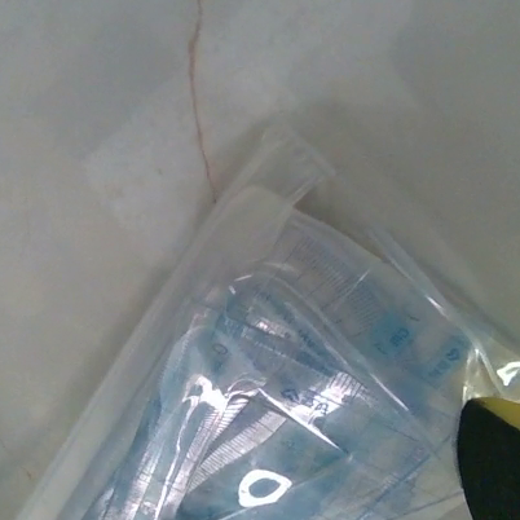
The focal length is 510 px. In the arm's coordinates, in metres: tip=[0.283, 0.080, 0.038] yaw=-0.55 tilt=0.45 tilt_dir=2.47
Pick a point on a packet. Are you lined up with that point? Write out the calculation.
Packet: at (311, 409)
Going straight down, the gripper lands at: (259, 350)
Gap right in the picture ≈ 0.013 m
Gap up in the picture ≈ -0.012 m
Picture right, in the arm's axes = (cos(yaw), sin(yaw)) = (cos(-0.55), sin(-0.55)) = (0.853, -0.523)
Picture up, in the arm's axes = (-sin(yaw), cos(yaw)) = (0.523, 0.853)
Move = gap right * picture right + gap up * picture up = 0.013 * (0.853, -0.523) + (-0.012) * (0.523, 0.853) = (0.005, -0.017) m
Target = tip + move = (0.283, 0.080) + (0.005, -0.017) = (0.288, 0.063) m
Length of the move = sqrt(0.005^2 + (-0.017)^2) = 0.018 m
Lined up (within 0.02 m)? 0.018 < 0.02, so yes
